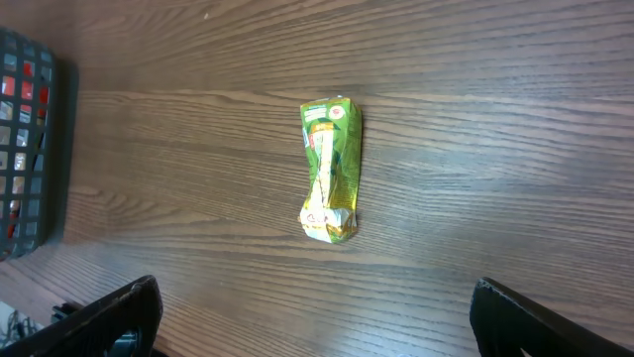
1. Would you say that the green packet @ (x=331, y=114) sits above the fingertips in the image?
Yes.
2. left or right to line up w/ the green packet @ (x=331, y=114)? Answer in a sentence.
The side of the gripper that the green packet @ (x=331, y=114) is on is the right.
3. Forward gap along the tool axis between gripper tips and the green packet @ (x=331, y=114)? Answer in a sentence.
For the fingertips to be even with the green packet @ (x=331, y=114), the arm must advance 0.232m.
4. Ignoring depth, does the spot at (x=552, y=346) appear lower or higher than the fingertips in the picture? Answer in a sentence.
The spot at (x=552, y=346) is lower in the picture.
